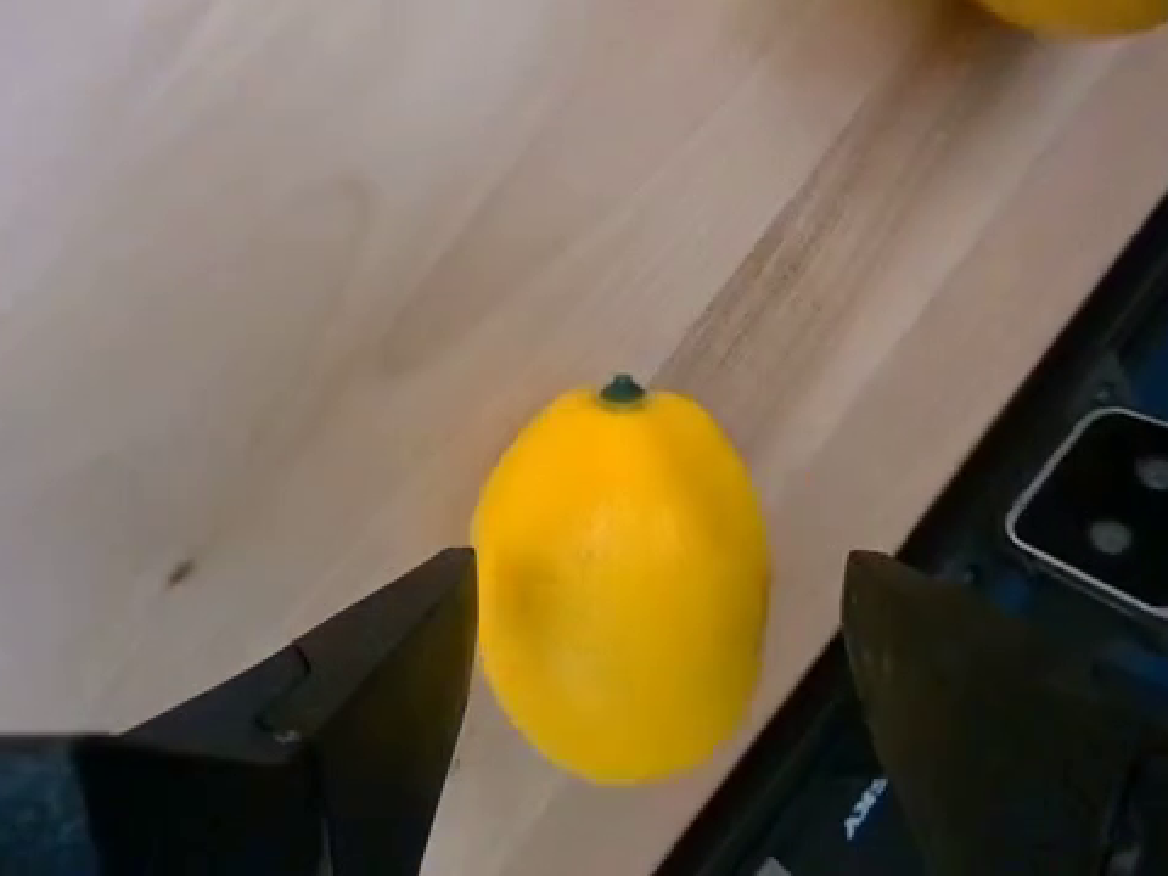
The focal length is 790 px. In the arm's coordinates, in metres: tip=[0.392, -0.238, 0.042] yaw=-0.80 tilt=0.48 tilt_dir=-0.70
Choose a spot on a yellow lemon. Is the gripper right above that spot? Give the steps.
Yellow lemon: at (624, 580)
Going straight down, the gripper lands at: (624, 574)
Offset right in the image ≈ -0.001 m
Offset up in the image ≈ -0.001 m
Image right, in the arm's axes = (cos(yaw), sin(yaw)) = (cos(-0.80), sin(-0.80)) = (0.697, -0.717)
Image up, in the arm's axes = (-sin(yaw), cos(yaw)) = (0.717, 0.697)
Move = offset right × image right + offset up × image up = -0.001 × (0.697, -0.717) + (-0.001) × (0.717, 0.697) = (-0.001, 0.000) m
Goal = tip + move = (0.392, -0.238) + (-0.001, 0.000) = (0.391, -0.238) m
Distance to move = √((-0.001)² + 0.000²) = 0.001 m
Lined up (within 0.02 m)? 0.001 < 0.02, so yes
